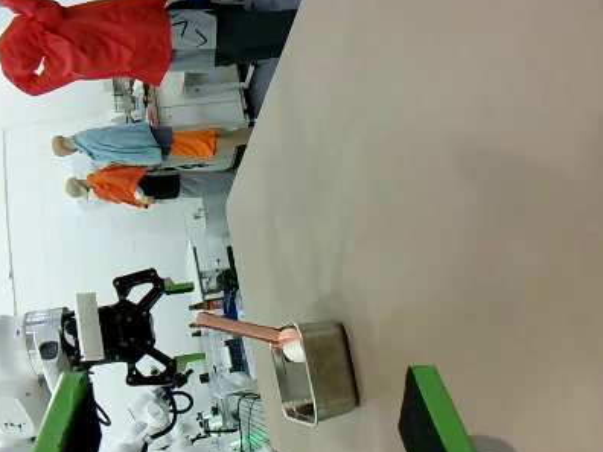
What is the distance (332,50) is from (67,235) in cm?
520.1

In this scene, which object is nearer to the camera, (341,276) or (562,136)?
(562,136)

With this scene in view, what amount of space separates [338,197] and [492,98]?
0.293 metres

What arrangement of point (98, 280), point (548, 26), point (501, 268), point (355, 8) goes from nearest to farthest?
point (548, 26) → point (501, 268) → point (355, 8) → point (98, 280)

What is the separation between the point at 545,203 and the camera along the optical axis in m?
0.291

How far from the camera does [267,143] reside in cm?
85.1

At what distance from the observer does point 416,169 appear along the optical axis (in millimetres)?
429

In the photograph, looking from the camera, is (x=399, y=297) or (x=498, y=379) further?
(x=399, y=297)

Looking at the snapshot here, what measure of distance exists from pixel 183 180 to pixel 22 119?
1.833m

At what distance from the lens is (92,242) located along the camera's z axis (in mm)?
5248

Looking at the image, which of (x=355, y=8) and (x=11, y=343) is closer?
(x=355, y=8)

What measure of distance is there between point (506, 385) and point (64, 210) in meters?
5.502

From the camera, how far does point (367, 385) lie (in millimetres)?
585

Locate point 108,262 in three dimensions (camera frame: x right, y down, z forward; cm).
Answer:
(-191.2, 36.1, 527.3)

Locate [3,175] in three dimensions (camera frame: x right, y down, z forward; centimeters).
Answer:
(-301.8, -52.8, 506.0)

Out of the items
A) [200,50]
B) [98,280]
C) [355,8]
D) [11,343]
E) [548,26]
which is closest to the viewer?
[548,26]

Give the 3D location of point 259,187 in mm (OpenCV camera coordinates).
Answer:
(-72, -66, 952)

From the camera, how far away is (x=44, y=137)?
536.1cm

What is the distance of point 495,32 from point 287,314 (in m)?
0.648

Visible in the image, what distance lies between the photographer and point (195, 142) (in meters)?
4.903

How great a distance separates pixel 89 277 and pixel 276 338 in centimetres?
493.2

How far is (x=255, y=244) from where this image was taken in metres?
1.050

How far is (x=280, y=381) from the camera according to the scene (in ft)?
2.525
